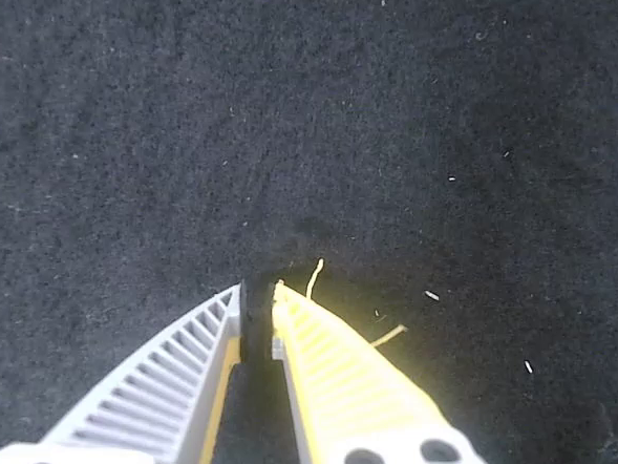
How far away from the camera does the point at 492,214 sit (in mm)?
145

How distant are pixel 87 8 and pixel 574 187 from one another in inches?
6.12

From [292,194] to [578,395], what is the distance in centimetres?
10.1

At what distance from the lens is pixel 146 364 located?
0.313ft

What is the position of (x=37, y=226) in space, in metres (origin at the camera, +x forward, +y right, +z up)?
(0.132, -0.077, 0.002)

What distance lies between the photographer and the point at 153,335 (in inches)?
5.20

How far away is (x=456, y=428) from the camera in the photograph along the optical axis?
13.7 cm

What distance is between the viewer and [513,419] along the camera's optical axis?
0.139 metres

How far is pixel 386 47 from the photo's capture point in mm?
147

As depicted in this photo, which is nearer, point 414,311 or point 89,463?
point 89,463

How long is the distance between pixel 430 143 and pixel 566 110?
0.044 metres

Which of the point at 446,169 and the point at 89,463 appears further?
the point at 446,169

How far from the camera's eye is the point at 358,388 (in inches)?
3.61

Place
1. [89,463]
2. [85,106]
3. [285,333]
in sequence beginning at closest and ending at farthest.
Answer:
[89,463] < [285,333] < [85,106]

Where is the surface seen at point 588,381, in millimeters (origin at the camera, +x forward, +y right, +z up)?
(141, 81, -43)

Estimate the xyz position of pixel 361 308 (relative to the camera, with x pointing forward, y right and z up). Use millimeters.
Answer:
(138, 15, -22)

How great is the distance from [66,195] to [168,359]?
0.066 m

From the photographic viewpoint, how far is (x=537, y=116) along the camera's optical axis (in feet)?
0.490

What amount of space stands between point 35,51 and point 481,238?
0.466 feet

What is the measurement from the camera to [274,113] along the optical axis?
0.142m

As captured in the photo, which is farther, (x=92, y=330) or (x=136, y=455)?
(x=92, y=330)

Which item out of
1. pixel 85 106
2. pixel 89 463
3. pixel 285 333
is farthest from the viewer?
pixel 85 106

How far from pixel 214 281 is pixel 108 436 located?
0.200ft
